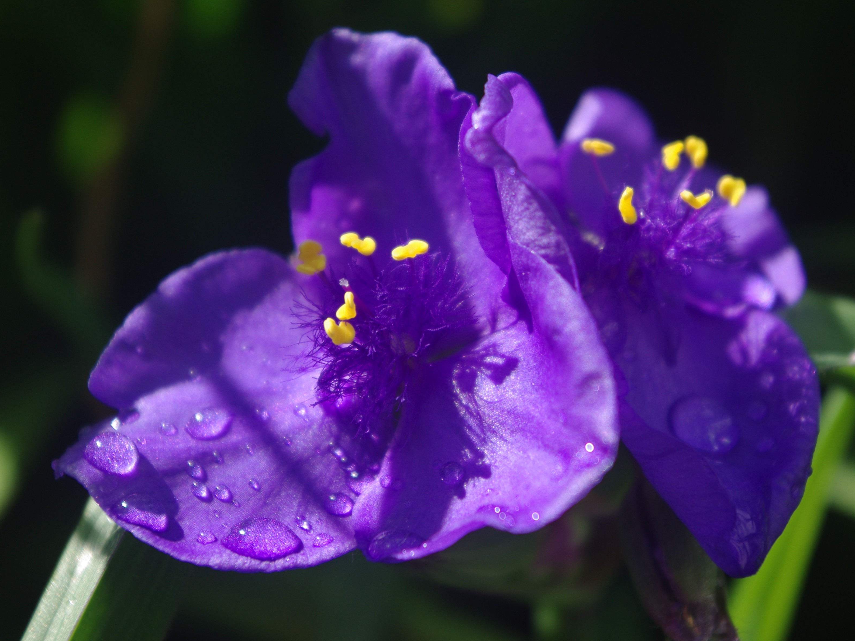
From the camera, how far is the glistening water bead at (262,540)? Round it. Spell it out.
five centimetres
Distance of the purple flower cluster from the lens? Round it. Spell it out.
six centimetres
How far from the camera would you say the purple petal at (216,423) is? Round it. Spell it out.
six centimetres
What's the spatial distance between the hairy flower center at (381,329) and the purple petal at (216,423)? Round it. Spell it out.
one centimetre
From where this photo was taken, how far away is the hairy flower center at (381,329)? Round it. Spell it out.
six centimetres
